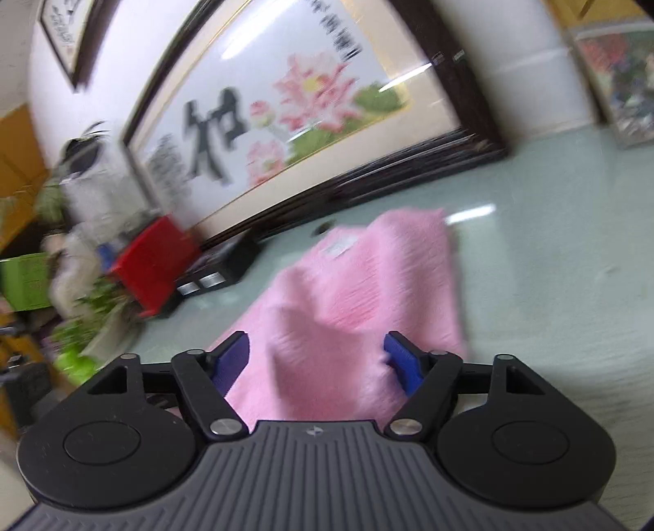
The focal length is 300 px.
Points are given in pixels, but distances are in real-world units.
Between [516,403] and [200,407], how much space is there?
0.249ft

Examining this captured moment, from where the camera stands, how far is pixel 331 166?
42.7cm

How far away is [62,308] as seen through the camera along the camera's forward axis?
95.1 centimetres

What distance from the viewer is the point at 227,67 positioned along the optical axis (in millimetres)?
422

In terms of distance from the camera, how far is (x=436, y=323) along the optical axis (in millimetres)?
175

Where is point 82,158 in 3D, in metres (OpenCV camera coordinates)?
(-0.525, -0.244, 0.500)

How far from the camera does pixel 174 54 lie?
45.5 centimetres

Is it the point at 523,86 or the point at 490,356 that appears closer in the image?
the point at 490,356

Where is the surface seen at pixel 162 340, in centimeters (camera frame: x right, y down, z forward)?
(-29.6, 13.9, 51.9)

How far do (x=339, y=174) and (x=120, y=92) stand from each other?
690 mm

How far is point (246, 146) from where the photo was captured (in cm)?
49.4

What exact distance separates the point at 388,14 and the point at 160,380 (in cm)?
40.0

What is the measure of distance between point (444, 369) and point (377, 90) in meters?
0.351

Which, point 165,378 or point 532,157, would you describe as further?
point 532,157

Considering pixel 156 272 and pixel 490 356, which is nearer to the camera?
pixel 490 356

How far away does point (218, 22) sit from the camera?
1.226 ft

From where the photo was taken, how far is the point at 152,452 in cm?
4.4

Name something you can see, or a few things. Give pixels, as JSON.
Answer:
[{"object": "towel", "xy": [368, 286]}]
